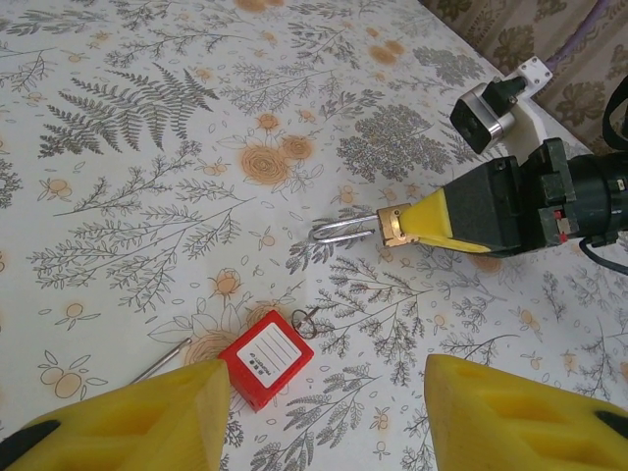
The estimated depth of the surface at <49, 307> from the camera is 9 inches.
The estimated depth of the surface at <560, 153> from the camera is 9 inches.
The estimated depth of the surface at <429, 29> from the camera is 24 inches.
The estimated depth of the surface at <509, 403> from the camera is 3 inches.
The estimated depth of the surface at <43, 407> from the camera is 8 inches.
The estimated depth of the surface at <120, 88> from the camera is 13 inches.
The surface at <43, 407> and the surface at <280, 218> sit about 7 inches from each other.
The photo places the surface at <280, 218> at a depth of 12 inches.
